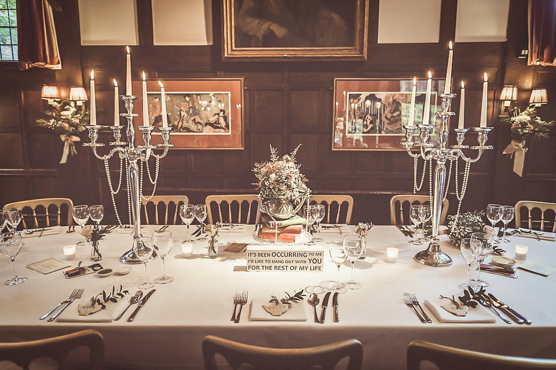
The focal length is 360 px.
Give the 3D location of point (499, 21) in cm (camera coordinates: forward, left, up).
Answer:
(437, -269, 199)

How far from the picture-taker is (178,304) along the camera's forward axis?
5.39ft

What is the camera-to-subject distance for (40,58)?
4.39 meters

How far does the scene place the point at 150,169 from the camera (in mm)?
4789

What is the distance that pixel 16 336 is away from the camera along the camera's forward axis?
147 cm

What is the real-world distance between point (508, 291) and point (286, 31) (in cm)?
373

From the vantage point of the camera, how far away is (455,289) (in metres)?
1.80

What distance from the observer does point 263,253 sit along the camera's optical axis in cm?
197

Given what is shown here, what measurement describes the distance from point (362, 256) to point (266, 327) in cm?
100

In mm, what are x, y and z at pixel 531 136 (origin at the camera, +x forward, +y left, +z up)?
(4414, -3122, 595)

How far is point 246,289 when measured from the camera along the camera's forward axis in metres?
1.80

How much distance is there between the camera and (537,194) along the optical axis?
4.70m

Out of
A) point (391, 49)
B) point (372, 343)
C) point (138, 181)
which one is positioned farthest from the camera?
point (391, 49)

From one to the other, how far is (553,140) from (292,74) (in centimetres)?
345

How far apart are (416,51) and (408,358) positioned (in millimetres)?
4194

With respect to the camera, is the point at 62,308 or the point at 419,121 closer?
the point at 62,308

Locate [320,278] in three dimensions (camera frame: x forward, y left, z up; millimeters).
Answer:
(1937, -230, -508)

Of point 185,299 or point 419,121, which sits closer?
point 185,299

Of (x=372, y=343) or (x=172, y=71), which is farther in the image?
(x=172, y=71)

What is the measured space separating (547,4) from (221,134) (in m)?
4.11

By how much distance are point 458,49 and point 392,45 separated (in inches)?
31.5

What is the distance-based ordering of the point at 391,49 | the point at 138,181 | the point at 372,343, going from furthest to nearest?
the point at 391,49 > the point at 138,181 > the point at 372,343

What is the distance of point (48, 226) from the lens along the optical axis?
2.95m
